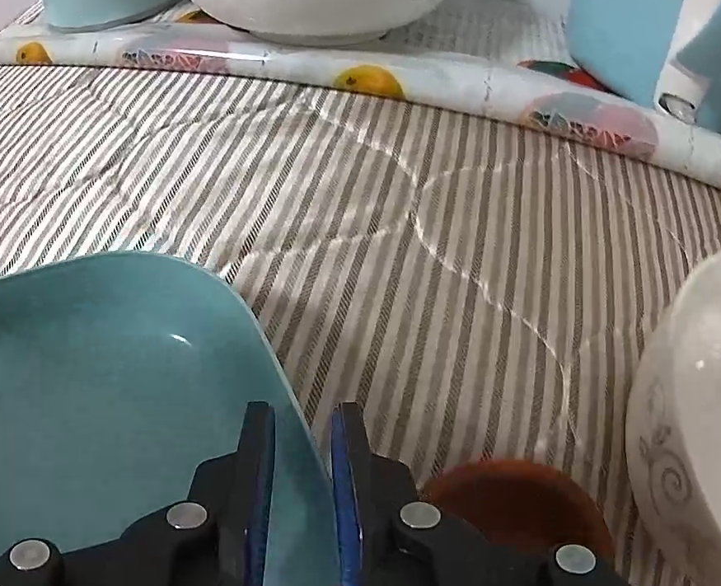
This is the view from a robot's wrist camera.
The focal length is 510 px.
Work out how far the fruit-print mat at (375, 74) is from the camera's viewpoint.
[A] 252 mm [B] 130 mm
[A] 252 mm
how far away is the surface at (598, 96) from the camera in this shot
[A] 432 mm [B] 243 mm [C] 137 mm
[B] 243 mm
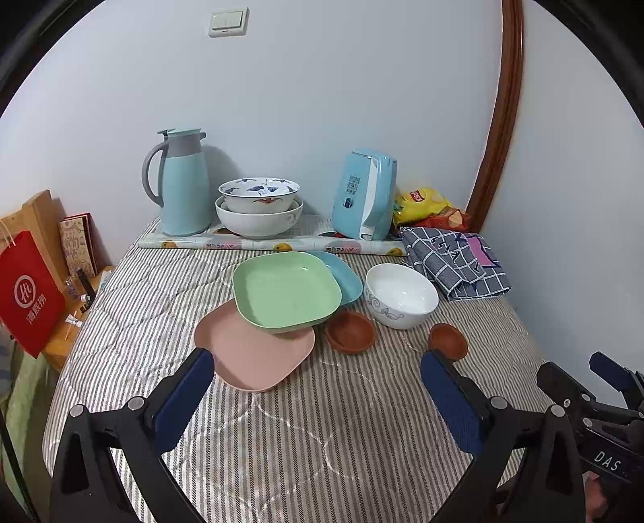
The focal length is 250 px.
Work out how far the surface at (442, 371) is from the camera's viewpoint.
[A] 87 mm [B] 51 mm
[A] 87 mm
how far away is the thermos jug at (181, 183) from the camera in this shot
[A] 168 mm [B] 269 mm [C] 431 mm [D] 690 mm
[C] 431 mm
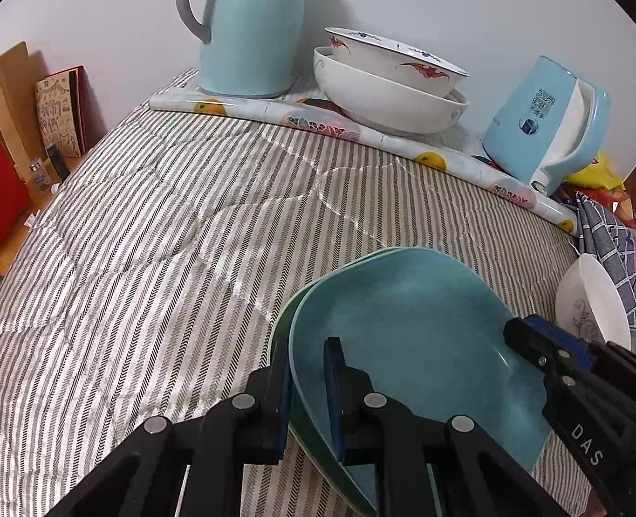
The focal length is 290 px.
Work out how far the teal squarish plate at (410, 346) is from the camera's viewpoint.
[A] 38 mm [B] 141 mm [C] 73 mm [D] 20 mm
[B] 141 mm
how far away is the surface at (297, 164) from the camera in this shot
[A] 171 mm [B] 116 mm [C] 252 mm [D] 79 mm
[C] 252 mm
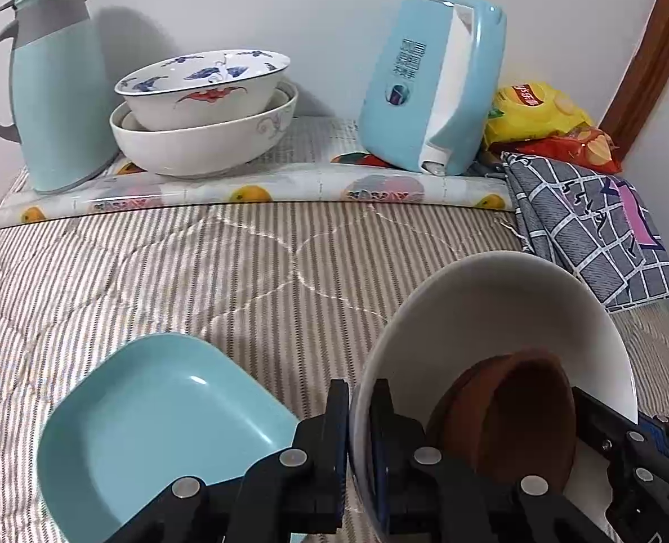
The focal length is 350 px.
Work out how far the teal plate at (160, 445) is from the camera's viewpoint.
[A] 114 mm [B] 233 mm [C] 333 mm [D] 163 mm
[D] 163 mm
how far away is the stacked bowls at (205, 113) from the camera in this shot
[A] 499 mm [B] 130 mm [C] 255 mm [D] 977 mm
[C] 255 mm
